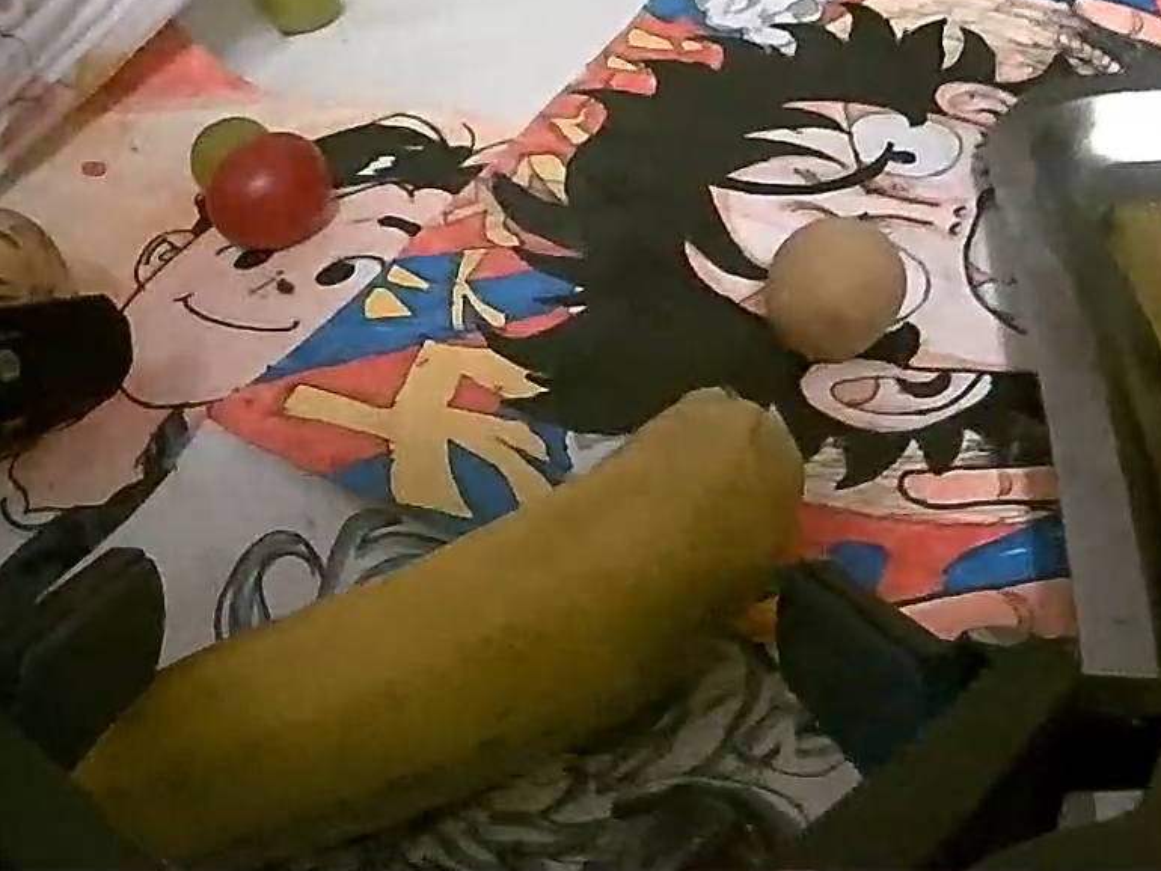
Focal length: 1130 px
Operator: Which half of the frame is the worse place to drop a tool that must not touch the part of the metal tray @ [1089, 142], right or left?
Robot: right
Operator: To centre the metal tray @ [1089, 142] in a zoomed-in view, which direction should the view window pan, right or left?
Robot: right
